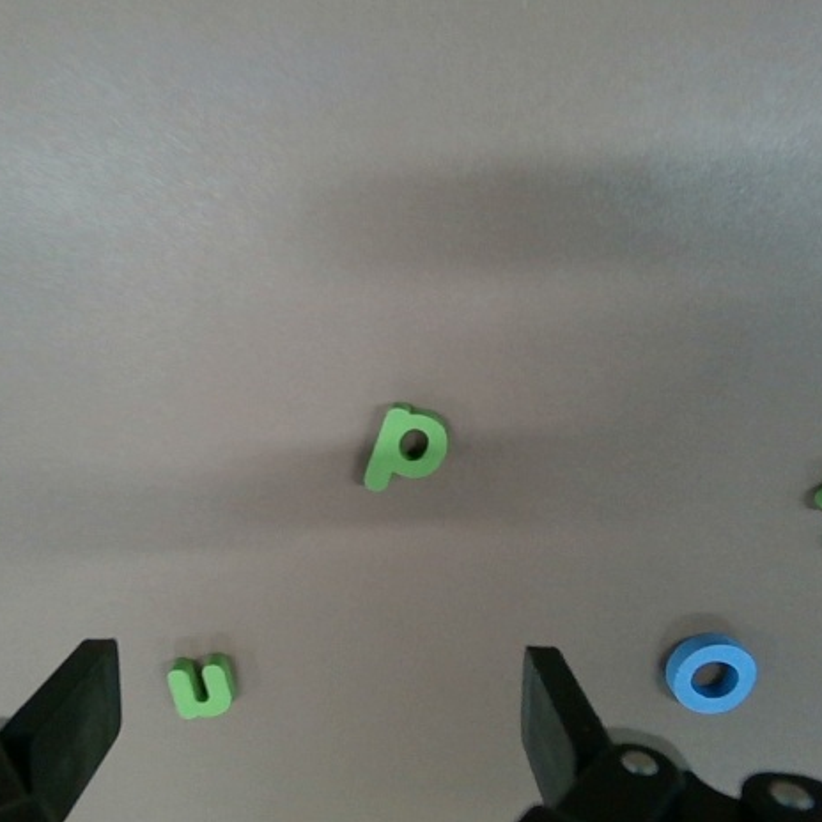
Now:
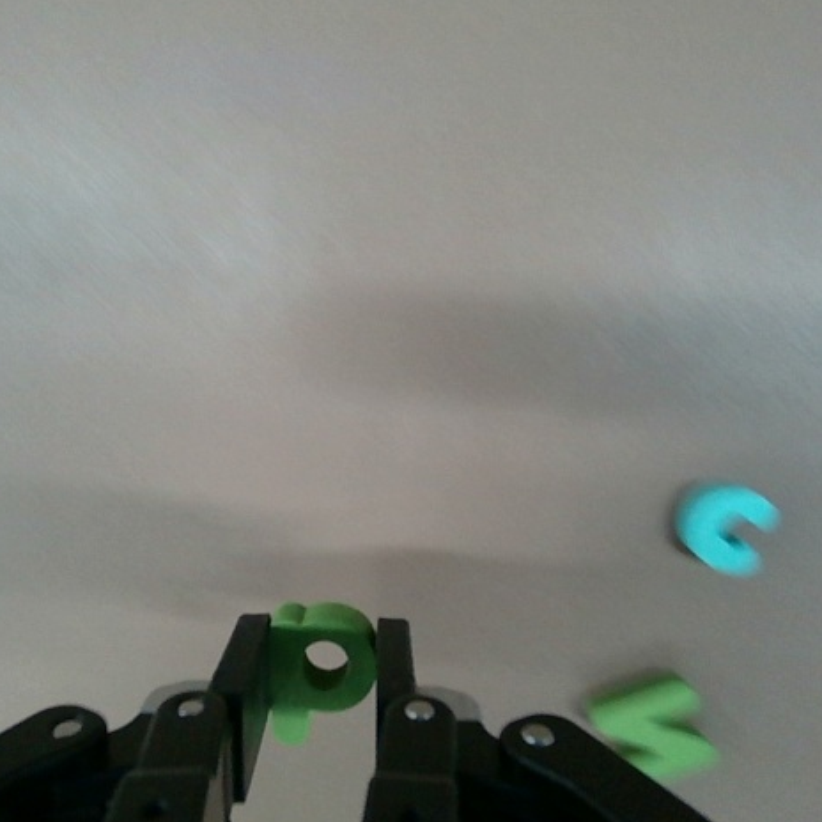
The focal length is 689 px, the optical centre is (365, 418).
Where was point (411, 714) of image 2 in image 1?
on the gripper
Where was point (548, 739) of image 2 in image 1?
on the gripper
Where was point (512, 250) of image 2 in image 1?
[680, 90]
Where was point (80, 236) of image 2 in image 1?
[305, 148]
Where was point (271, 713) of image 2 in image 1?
on the gripper
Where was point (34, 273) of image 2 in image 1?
[270, 188]
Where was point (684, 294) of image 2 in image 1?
out of view
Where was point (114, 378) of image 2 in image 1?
[349, 267]
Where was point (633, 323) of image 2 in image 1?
[791, 135]
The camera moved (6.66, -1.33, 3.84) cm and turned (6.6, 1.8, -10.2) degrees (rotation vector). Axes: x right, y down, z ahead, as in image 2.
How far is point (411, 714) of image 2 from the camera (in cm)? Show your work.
Match in image 1: it moves with the camera, so can't triangulate
Depth ≈ 11.7 cm
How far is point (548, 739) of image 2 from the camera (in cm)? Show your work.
Match in image 1: it moves with the camera, so can't triangulate
Depth ≈ 10.8 cm
